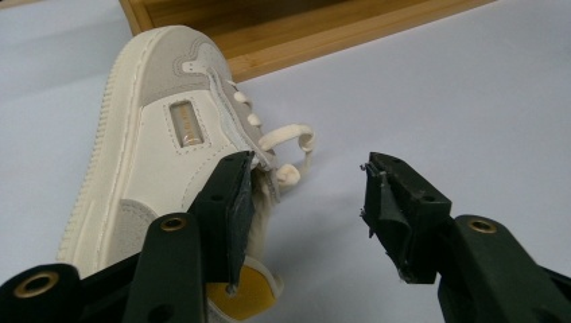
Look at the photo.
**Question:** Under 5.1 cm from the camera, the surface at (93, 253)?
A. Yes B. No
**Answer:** B.

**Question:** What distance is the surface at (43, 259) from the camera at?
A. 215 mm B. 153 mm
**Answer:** B.

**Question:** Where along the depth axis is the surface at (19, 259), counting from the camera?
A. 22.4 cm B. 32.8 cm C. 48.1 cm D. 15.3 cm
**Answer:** D.

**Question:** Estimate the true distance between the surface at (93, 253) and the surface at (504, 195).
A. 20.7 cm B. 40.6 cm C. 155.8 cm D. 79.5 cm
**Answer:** A.

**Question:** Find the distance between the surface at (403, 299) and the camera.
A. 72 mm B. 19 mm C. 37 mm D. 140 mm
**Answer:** D.

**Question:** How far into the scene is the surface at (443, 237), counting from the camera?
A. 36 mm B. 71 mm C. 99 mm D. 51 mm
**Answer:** B.

